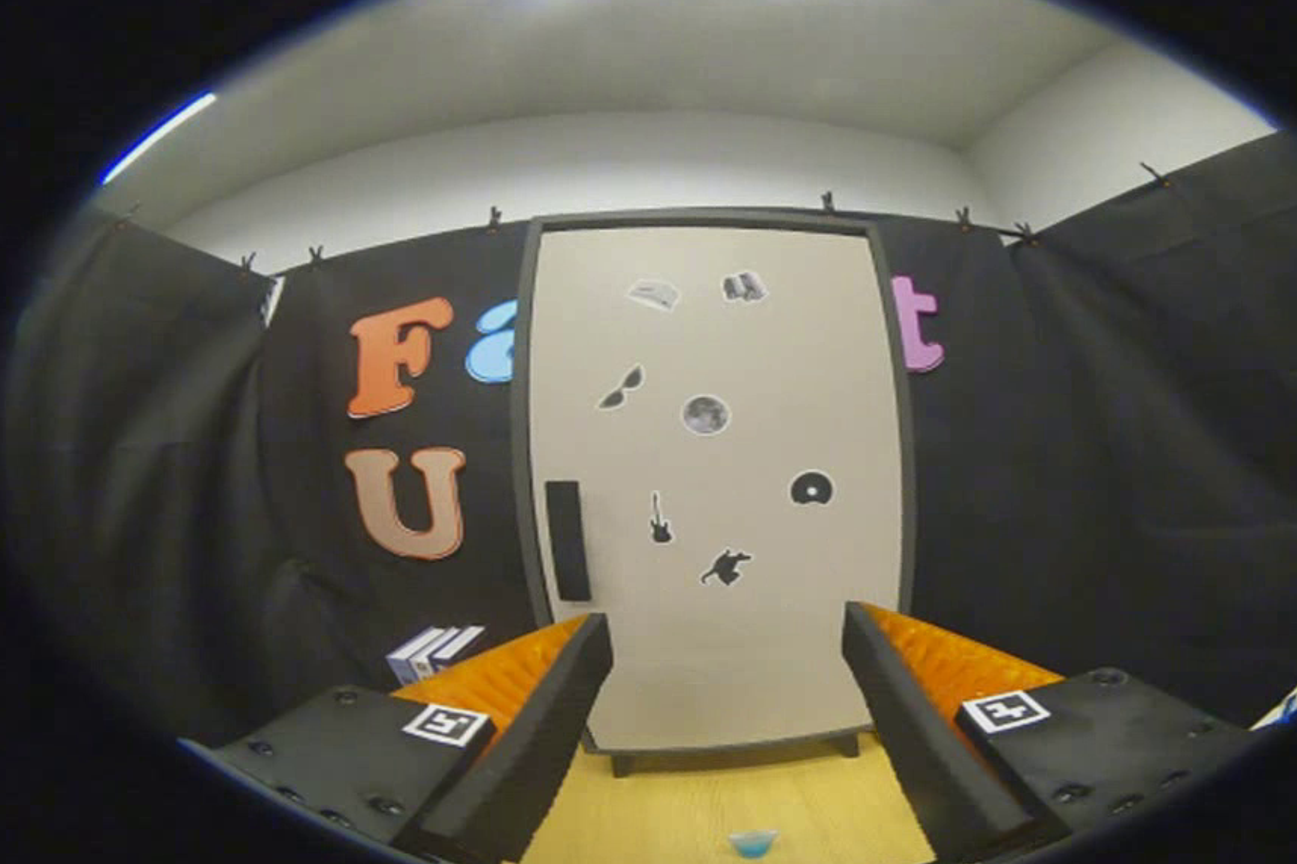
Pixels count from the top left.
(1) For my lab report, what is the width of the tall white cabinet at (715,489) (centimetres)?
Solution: ~33.9 centimetres
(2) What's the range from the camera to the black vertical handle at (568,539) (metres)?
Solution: ~0.456 metres
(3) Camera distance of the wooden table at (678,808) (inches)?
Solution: ~21.1 inches
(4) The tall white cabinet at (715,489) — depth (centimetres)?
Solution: ~48.9 centimetres
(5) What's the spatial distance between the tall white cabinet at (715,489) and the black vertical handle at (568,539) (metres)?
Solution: ~0.155 metres
